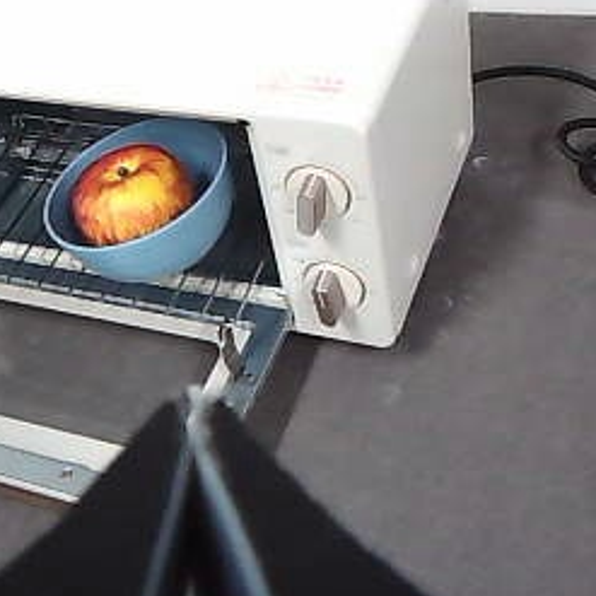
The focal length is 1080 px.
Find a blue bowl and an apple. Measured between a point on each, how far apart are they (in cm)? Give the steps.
Blue bowl: pixel (170, 249), depth ~ 62.7 cm
Apple: pixel (133, 189), depth ~ 63.7 cm
Gap across the image ~ 4.1 cm
Depth gap = 63.7 - 62.7 = 1.0 cm
Straight-line distance = sqrt(gap across the image**2 + depth gap**2) = sqrt(4.1**2 + 1.0**2) = 4.2 cm
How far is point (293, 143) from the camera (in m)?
0.57
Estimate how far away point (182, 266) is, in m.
0.64
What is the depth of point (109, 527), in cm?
9.5
